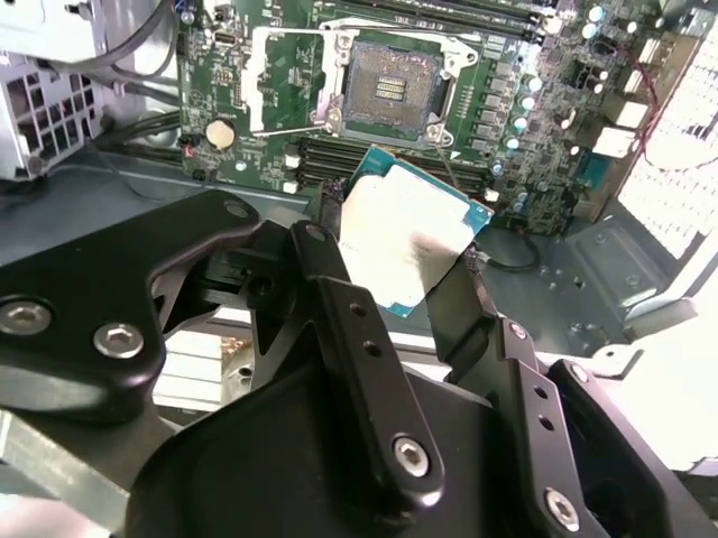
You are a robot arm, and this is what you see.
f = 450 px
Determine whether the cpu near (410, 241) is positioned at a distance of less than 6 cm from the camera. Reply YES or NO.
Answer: NO.
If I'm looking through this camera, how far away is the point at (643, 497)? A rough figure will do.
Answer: 9 cm.
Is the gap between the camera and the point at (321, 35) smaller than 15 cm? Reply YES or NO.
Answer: NO.
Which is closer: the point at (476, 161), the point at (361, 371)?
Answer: The point at (361, 371).
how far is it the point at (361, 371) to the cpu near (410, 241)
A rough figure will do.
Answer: 8 cm.
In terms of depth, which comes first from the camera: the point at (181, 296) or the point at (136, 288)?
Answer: The point at (136, 288).
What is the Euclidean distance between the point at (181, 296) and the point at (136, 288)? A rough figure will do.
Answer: 3 cm.
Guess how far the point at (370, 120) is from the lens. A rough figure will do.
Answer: 31 cm.
